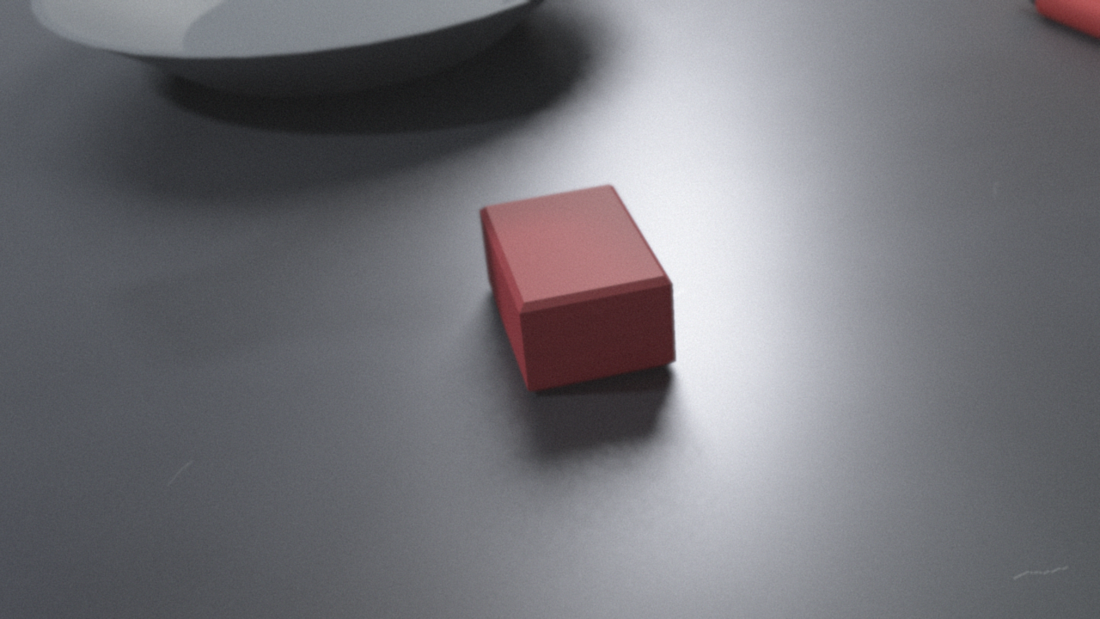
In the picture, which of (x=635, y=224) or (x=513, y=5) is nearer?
(x=635, y=224)

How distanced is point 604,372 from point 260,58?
0.135 m

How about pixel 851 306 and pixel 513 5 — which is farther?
pixel 513 5

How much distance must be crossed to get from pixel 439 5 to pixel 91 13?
0.099 metres

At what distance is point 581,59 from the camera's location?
35.1 centimetres

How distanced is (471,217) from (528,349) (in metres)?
0.069

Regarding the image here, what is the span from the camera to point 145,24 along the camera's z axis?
0.381m

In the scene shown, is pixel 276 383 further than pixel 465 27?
No

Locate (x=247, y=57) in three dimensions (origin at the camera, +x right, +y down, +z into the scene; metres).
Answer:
(-0.071, -0.059, 0.305)

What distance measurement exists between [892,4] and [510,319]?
195 millimetres

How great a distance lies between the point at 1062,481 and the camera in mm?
192

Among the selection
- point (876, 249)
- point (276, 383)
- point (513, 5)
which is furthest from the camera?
point (513, 5)

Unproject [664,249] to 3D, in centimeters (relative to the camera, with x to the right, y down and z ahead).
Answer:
(2.3, -1.2, 26.0)

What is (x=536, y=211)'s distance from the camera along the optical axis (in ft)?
0.787

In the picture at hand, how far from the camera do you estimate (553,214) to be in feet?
0.782

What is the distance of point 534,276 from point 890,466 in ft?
0.216

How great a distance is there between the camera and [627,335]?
220 mm

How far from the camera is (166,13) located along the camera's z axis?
1.287 ft

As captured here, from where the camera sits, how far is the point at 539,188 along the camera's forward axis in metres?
0.288

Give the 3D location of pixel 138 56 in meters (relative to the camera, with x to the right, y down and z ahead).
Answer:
(-0.101, -0.062, 0.318)

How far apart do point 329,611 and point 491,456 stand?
1.53 inches

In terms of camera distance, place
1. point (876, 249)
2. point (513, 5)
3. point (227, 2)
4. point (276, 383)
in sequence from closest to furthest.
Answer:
point (276, 383)
point (876, 249)
point (513, 5)
point (227, 2)

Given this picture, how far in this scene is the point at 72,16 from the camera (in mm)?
357
